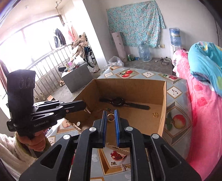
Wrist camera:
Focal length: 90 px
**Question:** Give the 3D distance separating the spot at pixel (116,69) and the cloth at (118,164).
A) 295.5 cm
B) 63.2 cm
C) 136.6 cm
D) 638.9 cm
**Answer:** B) 63.2 cm

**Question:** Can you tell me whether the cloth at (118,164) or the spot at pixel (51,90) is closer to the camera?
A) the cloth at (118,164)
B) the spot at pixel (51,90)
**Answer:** A) the cloth at (118,164)

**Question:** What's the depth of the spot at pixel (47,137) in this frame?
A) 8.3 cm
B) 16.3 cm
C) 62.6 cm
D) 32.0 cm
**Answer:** D) 32.0 cm

